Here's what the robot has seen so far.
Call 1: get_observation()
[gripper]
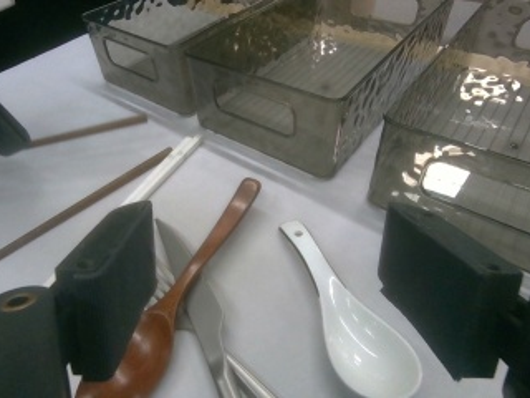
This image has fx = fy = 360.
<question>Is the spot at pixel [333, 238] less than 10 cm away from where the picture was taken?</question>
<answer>No.</answer>
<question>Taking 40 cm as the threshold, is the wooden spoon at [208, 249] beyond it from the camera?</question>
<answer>No.</answer>
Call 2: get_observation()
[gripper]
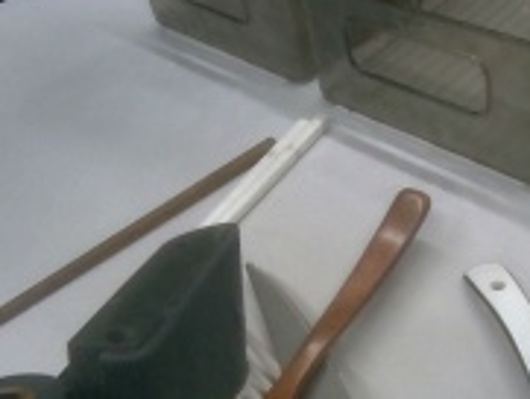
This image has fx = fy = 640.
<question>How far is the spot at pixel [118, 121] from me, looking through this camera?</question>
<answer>About 40.5 cm from the camera.</answer>
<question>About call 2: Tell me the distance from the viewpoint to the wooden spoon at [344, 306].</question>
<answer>It's about 24.0 cm away.</answer>
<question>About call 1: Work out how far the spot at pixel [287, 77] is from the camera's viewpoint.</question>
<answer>The camera is 42.1 cm from the spot at pixel [287, 77].</answer>
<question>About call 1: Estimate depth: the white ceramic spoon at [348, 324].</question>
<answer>About 21.0 cm.</answer>
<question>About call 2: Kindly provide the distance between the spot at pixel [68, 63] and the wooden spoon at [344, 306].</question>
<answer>30.8 cm or so.</answer>
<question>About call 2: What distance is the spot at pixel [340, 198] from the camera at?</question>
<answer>31.1 cm or so.</answer>
